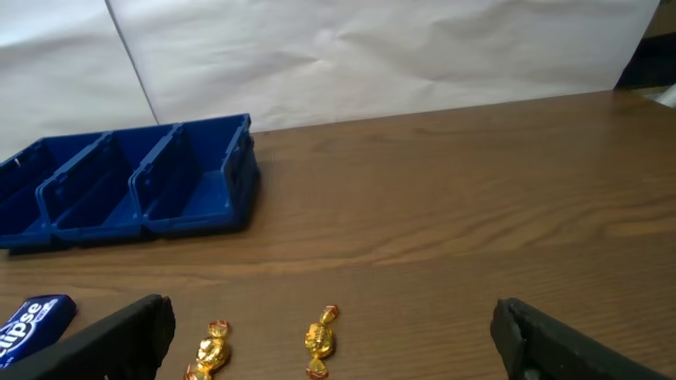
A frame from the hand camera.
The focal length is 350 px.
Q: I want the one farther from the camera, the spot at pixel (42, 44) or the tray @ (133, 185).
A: The more distant is the spot at pixel (42, 44).
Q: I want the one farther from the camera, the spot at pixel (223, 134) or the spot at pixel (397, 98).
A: The more distant is the spot at pixel (397, 98).
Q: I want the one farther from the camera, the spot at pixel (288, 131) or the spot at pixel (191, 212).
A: The more distant is the spot at pixel (288, 131).
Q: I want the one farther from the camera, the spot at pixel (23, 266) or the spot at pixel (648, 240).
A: The more distant is the spot at pixel (23, 266).
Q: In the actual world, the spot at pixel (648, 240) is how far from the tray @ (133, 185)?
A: They're about 496 mm apart.
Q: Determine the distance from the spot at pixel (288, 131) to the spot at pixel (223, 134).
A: Approximately 150 mm.
